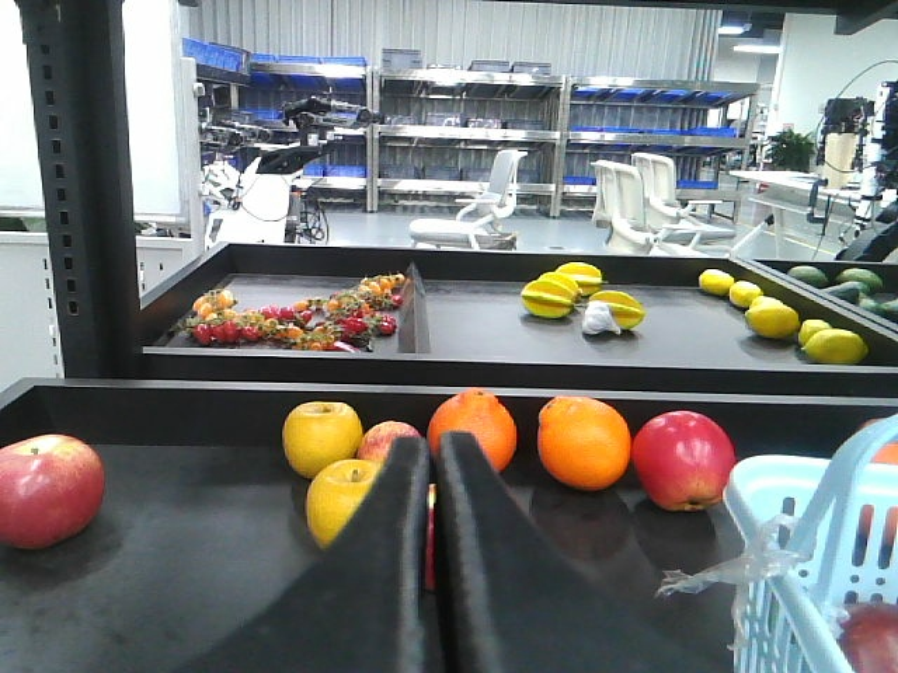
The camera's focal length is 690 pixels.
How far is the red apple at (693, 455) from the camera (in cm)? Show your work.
Physical size ≈ 8.9 cm
Edges: (640, 480), (728, 440)
Size in the image = √((728 − 640)² + (480 − 440)²) = 97 px
Depth = focal length × physical size ÷ size in the image = 690 × 8.9 ÷ 97 = 63.3 cm
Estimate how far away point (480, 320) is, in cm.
126.4
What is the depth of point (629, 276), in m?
1.564
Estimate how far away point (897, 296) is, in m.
1.552
